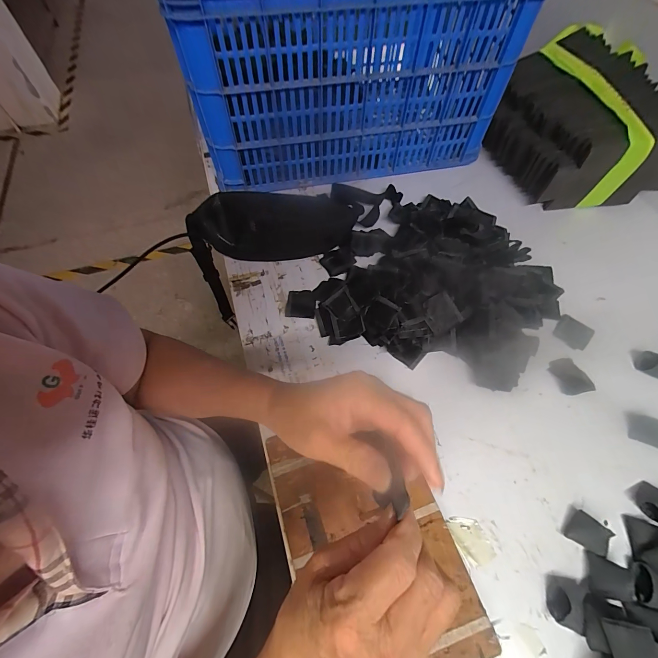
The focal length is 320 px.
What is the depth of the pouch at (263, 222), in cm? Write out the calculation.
Opposite edges: (185, 225), (354, 225)
Actual span ~ 30.3 cm
Span in pixels = 354 - 185 = 169 px
Depth = focal length * actual span / span in pixels = 320 * 30.3 / 169 = 57.4 cm
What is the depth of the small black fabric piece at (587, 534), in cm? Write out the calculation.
Opposite edges: (565, 518), (608, 545)
Actual span ~ 5.9 cm
Span in pixels = sqrt((608 - 565)**2 + (545 - 518)**2) = 51 px
Depth = focal length * actual span / span in pixels = 320 * 5.9 / 51 = 37.0 cm
